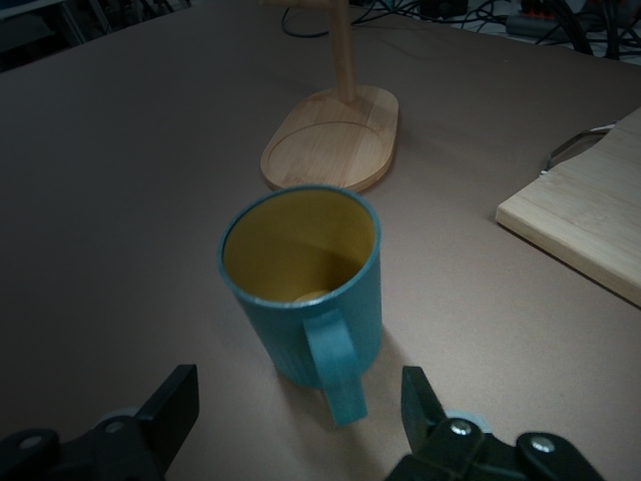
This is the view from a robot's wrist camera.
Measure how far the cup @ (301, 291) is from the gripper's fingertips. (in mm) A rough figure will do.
Approximately 115 millimetres.
